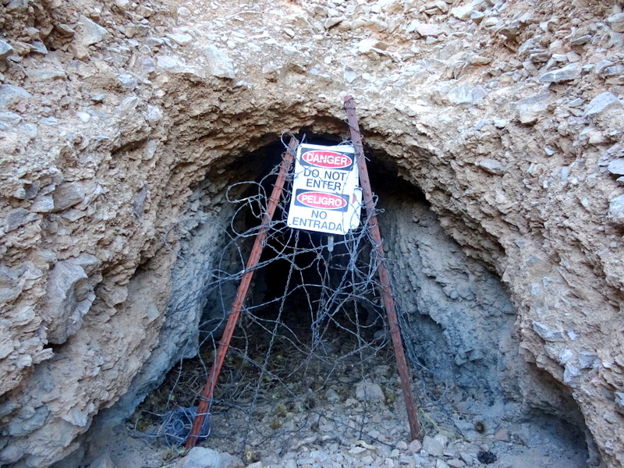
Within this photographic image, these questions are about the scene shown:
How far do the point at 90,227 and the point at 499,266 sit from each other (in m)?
2.41

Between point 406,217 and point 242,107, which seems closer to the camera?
point 242,107

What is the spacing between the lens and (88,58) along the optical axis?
2.27m

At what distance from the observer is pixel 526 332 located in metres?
2.30

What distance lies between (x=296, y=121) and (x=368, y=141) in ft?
1.83

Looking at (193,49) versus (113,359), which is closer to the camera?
(113,359)

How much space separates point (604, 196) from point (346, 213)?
53.1 inches

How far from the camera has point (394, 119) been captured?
9.54ft

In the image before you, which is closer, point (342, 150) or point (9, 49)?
point (9, 49)

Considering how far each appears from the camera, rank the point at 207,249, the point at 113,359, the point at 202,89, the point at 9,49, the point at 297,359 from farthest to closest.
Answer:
the point at 297,359
the point at 207,249
the point at 202,89
the point at 113,359
the point at 9,49

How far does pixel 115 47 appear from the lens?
95.3 inches

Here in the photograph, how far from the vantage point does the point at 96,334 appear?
7.29ft

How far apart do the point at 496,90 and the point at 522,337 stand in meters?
1.53

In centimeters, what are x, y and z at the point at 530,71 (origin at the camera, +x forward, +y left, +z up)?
(252, -132, 98)

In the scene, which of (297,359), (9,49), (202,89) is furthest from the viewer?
(297,359)

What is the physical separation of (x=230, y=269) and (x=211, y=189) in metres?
1.00

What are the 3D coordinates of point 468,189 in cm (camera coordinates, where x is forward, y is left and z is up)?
(268, -101, 29)

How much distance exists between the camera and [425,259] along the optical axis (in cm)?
326

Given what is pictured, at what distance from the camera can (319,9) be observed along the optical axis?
3168mm

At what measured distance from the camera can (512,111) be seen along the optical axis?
248 centimetres

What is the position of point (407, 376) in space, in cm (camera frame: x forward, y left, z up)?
(270, -62, -92)

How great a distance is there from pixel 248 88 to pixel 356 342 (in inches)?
101

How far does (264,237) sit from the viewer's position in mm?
2588
